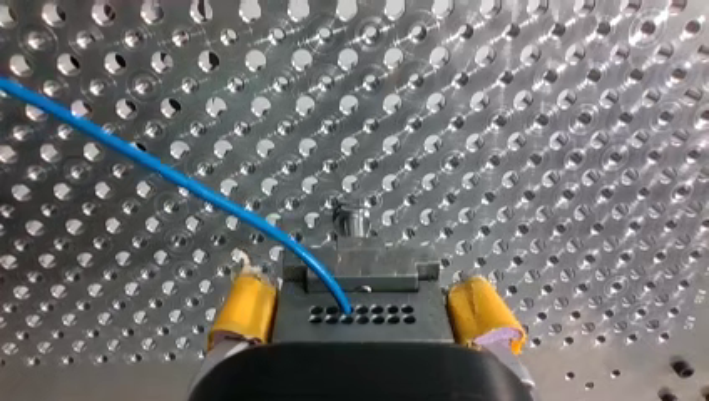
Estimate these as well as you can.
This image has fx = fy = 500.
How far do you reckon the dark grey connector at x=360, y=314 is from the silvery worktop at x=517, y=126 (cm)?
Around 15.5cm.
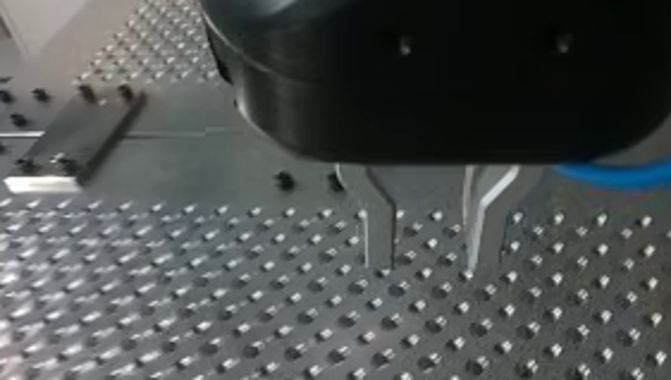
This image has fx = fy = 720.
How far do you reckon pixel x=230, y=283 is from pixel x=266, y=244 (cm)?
Around 2.8cm.
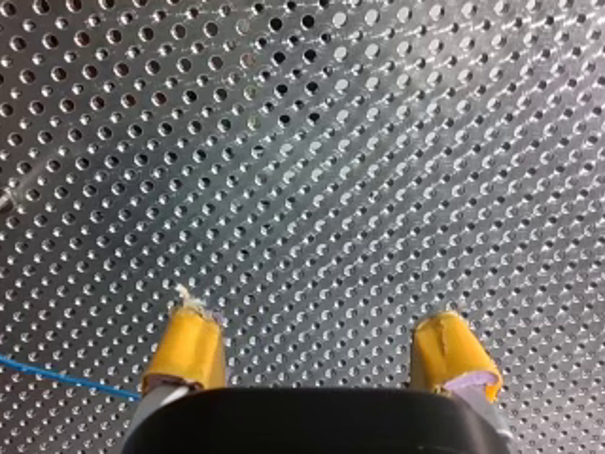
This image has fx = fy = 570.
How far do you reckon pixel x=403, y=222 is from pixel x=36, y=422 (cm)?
Around 36.1cm.
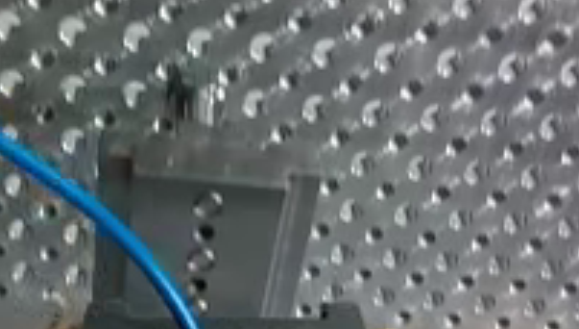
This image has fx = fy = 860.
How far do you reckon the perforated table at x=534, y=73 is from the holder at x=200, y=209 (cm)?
Around 15.9cm.
